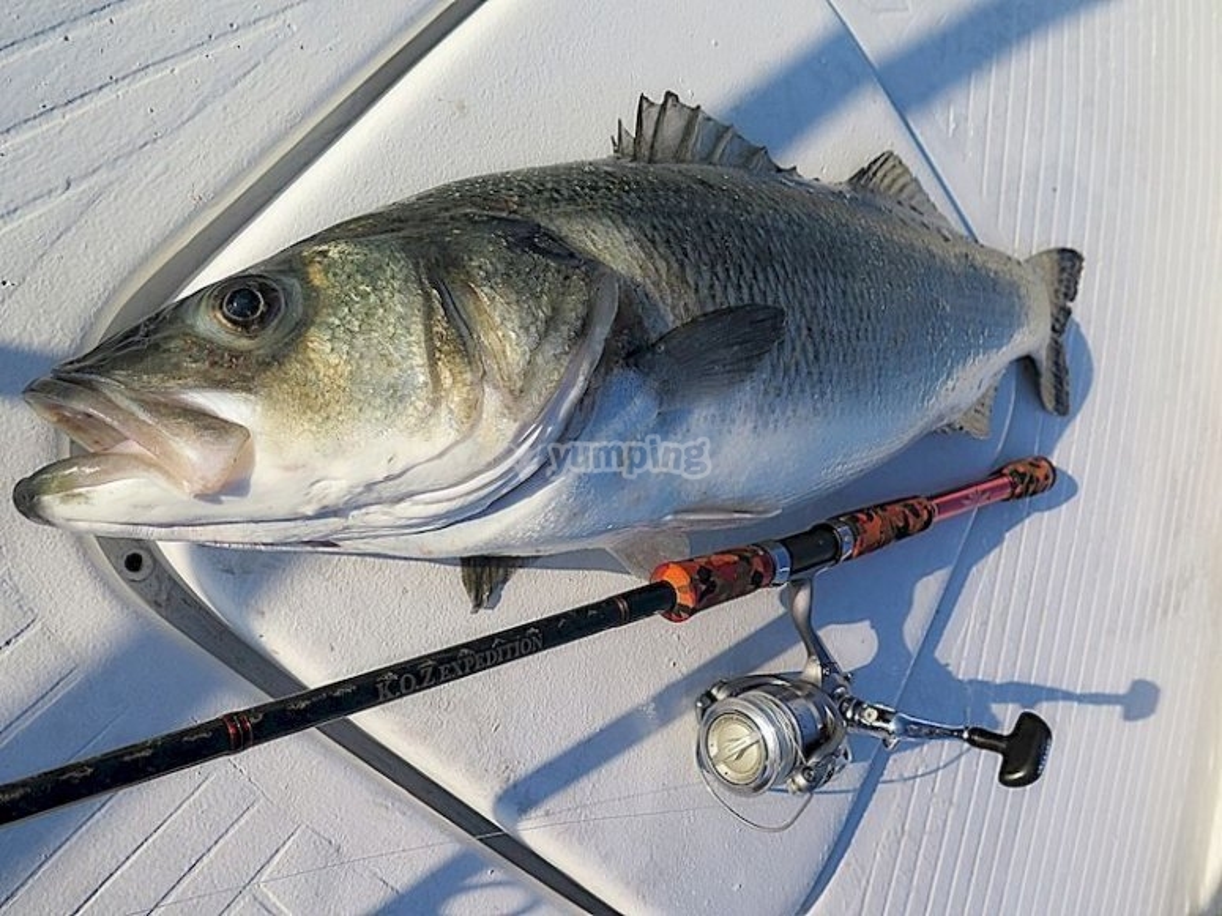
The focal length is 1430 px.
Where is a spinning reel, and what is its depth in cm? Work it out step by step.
Location: (822, 724)
Edges: (699, 718), (1049, 740)
Apparent size = sqrt((1049 - 699)^2 + (740 - 718)^2) = 351 px
True size ≈ 18.2 cm
Distance from the camera = focal length * true size / apparent size = 1430 * 18.2 / 351 = 74.1 cm
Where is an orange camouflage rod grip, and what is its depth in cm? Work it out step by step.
Location: (838, 538)
Edges: (664, 614), (1055, 469)
Apparent size = sqrt((1055 - 664)^2 + (614 - 469)^2) = 417 px
True size ≈ 21.9 cm
Distance from the camera = focal length * true size / apparent size = 1430 * 21.9 / 417 = 75.1 cm
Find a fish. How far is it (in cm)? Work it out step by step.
Location: (557, 361)
Edges: (13, 495), (1077, 275)
Apparent size = sqrt((1077 - 13)^2 + (495 - 275)^2) = 1087 px
True size ≈ 46.5 cm
Distance from the camera = focal length * true size / apparent size = 1430 * 46.5 / 1087 = 61.2 cm
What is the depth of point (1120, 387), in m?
1.01
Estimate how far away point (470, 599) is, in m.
0.70
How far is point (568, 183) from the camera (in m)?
0.64
